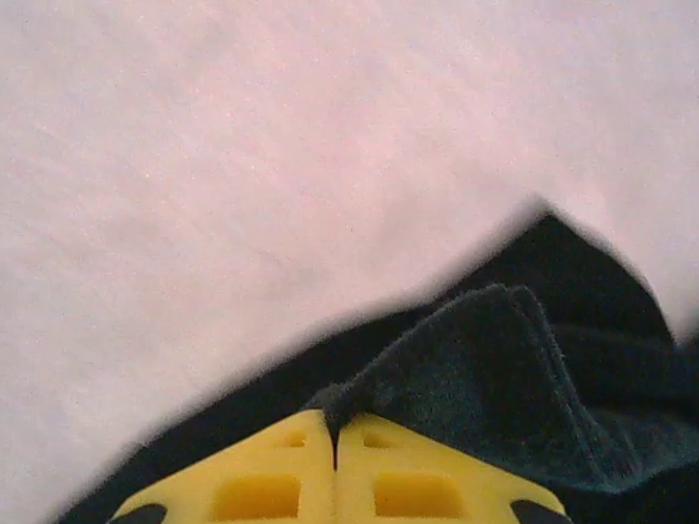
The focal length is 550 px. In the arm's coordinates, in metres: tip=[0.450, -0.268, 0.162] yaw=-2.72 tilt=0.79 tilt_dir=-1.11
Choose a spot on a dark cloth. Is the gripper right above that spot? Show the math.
Dark cloth: at (674, 464)
Going straight down, the gripper lands at: (348, 433)
Offset right in the image: about 0.120 m
Offset up in the image: about -0.012 m
Image right, in the arm's axes = (cos(yaw), sin(yaw)) = (cos(-2.72), sin(-2.72)) = (-0.912, -0.409)
Image up, in the arm's axes = (-sin(yaw), cos(yaw)) = (0.409, -0.912)
Move = offset right * image right + offset up * image up = 0.120 * (-0.912, -0.409) + (-0.012) * (0.409, -0.912) = (-0.114, -0.038) m
New position = tip + move = (0.450, -0.268) + (-0.114, -0.038) = (0.336, -0.306) m
Distance to move = sqrt((-0.114)^2 + (-0.038)^2) = 0.120 m
Lined up (within 0.02 m)? 0.120 >= 0.02, so no
